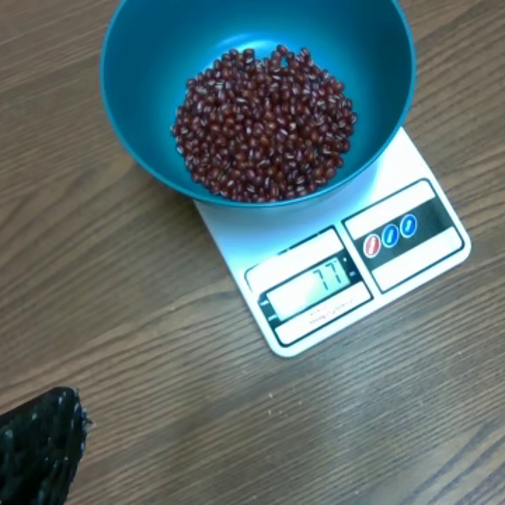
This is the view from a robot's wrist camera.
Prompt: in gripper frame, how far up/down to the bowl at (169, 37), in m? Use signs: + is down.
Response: -0.069

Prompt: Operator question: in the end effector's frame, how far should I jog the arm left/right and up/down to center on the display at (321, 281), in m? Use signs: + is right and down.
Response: [+0.010, +0.076]

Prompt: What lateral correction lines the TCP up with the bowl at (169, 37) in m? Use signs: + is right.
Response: -0.086

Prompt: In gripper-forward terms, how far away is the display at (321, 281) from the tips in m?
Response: 0.190

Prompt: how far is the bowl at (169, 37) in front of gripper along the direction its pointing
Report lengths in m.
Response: 0.242

